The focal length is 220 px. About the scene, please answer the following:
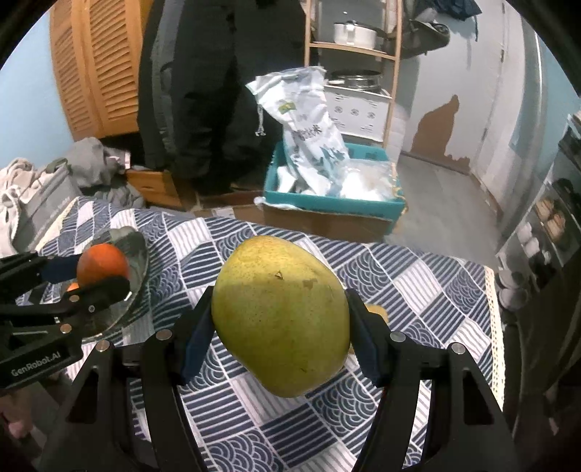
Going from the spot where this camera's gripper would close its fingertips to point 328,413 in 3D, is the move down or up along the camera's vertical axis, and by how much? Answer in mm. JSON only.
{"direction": "down", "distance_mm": 191}

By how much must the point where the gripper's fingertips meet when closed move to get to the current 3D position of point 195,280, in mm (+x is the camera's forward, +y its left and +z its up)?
(199, 135, -35)

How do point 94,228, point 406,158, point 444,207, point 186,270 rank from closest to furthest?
point 186,270 < point 94,228 < point 444,207 < point 406,158

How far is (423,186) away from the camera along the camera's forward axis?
1.159 m

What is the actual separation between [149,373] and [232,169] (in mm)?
779

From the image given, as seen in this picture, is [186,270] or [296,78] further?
[296,78]

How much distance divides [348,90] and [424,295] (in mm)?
594

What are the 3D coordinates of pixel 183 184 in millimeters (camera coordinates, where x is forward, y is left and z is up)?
(899, 424, 221)

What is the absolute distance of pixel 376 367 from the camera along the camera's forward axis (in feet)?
0.201

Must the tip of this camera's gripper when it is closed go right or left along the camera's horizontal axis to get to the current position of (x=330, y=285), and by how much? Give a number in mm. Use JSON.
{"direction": "right", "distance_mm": 19}

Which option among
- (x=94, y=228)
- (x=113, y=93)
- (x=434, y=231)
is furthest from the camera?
(x=434, y=231)

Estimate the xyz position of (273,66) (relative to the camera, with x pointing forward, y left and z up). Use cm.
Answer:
(48.7, 2.0, 46.0)

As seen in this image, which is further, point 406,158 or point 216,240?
point 406,158

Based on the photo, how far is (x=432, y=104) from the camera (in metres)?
1.048

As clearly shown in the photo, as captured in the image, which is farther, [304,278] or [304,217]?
[304,217]

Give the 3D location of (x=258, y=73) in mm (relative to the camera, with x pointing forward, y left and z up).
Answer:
(474, 58, 423)

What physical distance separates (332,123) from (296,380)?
2.134 feet

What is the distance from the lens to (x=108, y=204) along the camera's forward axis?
0.457 metres

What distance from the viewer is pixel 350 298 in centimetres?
9.7

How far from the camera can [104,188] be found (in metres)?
0.759

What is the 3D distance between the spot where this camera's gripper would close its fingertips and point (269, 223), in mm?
467

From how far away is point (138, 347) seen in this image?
0.211 feet

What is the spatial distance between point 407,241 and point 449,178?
85.0 cm

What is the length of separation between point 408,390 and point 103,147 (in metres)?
1.140

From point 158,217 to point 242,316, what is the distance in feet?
1.399

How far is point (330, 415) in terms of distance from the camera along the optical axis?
21.1cm

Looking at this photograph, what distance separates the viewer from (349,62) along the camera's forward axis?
70.0cm
